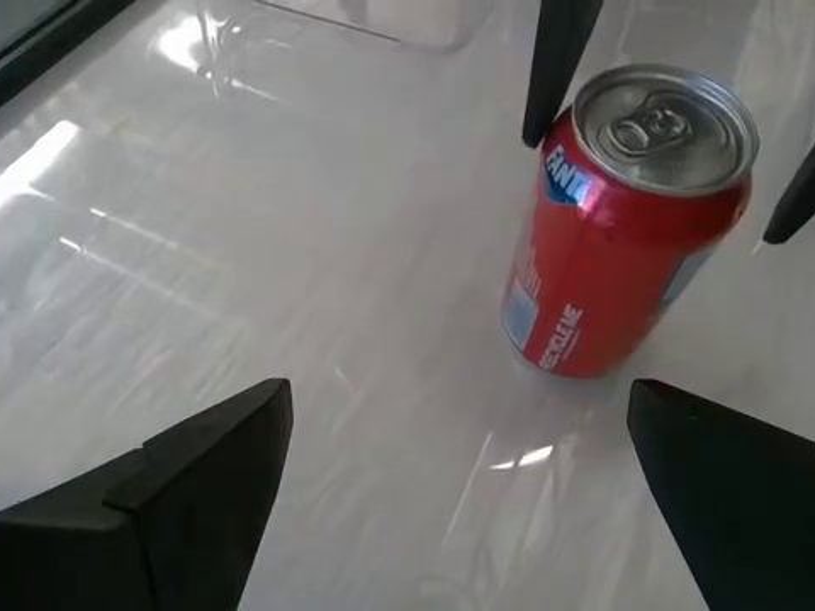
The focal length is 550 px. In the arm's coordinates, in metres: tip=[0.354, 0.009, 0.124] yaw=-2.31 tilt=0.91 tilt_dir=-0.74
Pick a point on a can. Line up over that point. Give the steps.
Can: at (629, 221)
Going straight down, the gripper lands at: (446, 534)
Error right in the picture ≈ 0.050 m
Error up in the picture ≈ 0.064 m
Picture right, in the arm's axes = (cos(yaw), sin(yaw)) = (cos(-2.31), sin(-2.31)) = (-0.674, -0.739)
Picture up, in the arm's axes = (-sin(yaw), cos(yaw)) = (0.739, -0.674)
Move = error right × picture right + error up × picture up = 0.050 × (-0.674, -0.739) + 0.064 × (0.739, -0.674) = (0.014, -0.080) m
Goal = tip + move = (0.354, 0.009) + (0.014, -0.080) = (0.368, -0.071) m
Distance to move = √(0.014² + (-0.080)²) = 0.081 m
Lined up before moving (within 0.02 m)? 0.081 ≥ 0.02, so no
